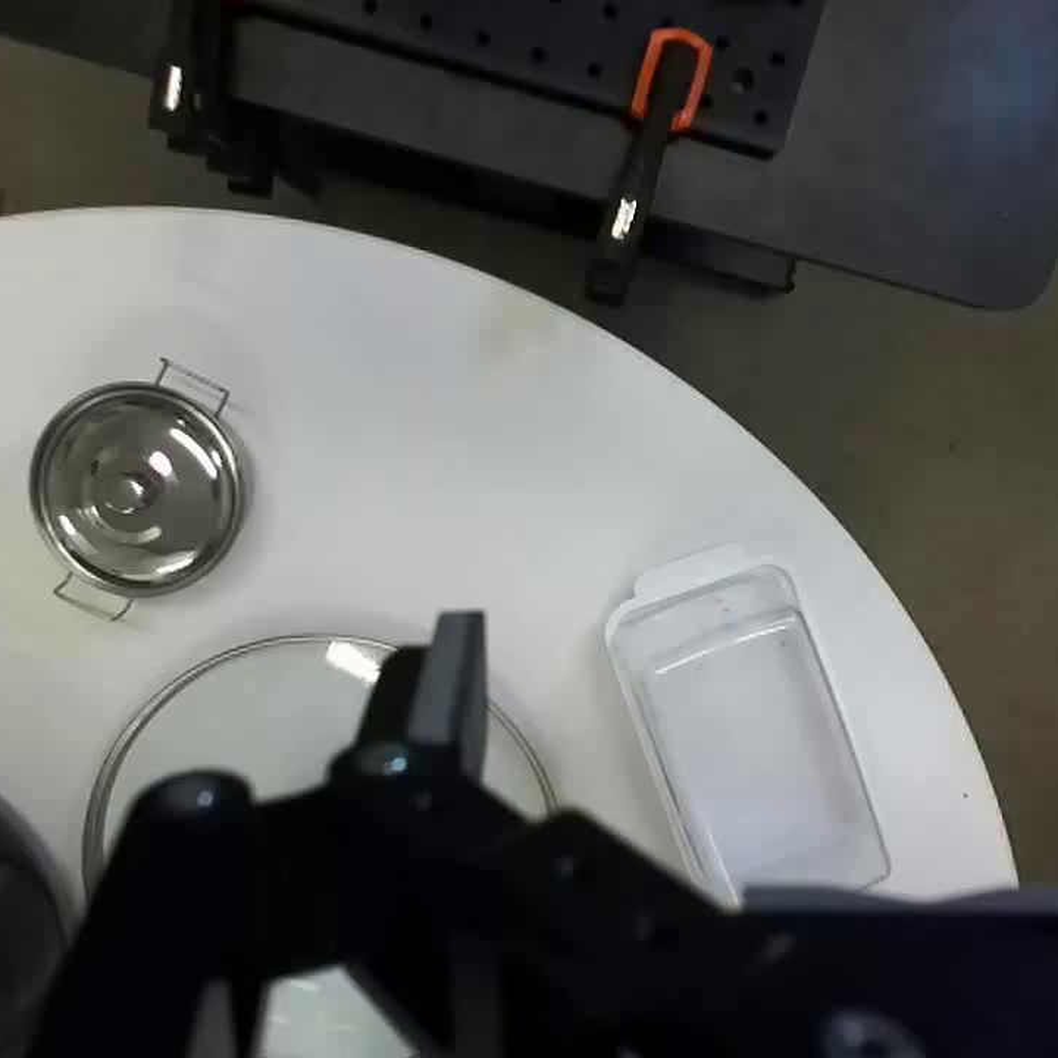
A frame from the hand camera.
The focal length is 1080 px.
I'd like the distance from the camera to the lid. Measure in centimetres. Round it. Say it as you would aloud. Fifty centimetres
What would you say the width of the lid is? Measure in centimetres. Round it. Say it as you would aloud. Ten centimetres
